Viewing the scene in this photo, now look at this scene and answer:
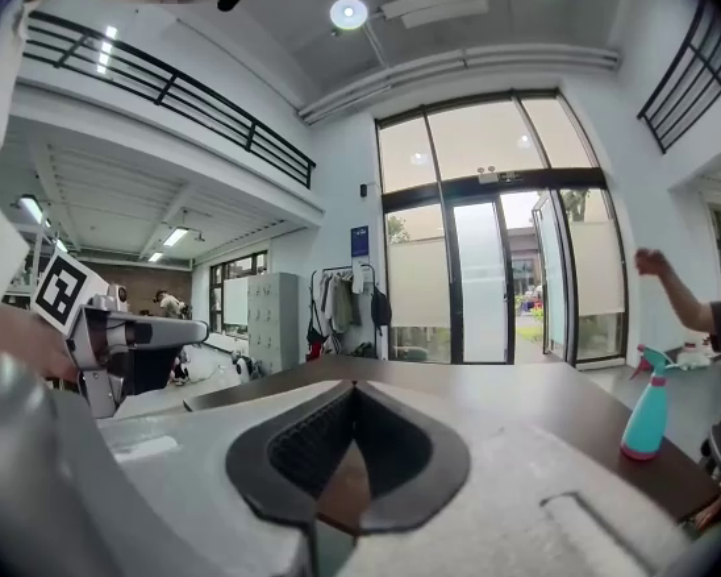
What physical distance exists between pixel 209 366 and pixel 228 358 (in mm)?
558

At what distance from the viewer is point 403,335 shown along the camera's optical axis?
2772 mm

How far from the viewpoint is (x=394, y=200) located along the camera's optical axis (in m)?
2.806

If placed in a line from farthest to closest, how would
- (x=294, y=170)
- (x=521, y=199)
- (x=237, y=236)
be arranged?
(x=237, y=236) > (x=294, y=170) > (x=521, y=199)

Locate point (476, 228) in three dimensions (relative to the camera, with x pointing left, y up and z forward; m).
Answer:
(-1.525, 0.782, 2.352)

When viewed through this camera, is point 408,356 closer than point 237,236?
Yes

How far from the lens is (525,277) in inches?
89.72

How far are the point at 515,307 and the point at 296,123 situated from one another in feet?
14.846

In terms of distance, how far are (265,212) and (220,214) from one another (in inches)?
29.96

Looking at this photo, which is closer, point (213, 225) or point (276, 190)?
point (276, 190)

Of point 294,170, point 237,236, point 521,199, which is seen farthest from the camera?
point 237,236

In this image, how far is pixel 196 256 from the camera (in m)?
4.846

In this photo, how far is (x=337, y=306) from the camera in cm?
236.9

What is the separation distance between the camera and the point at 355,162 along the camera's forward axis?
285.2 centimetres

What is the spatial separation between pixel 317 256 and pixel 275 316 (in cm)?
113.8

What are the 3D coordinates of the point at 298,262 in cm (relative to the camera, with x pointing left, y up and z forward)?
(105.1, 43.0, 326.6)

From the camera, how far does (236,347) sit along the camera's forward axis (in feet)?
12.848

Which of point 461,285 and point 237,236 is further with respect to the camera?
point 237,236

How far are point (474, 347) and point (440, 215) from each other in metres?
1.818

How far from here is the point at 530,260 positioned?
2.255 meters

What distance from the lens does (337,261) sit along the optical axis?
2.908 meters

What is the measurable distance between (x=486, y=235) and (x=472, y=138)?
59.21 inches

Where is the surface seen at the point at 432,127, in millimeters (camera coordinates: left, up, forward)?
(-1142, 2561, 2570)
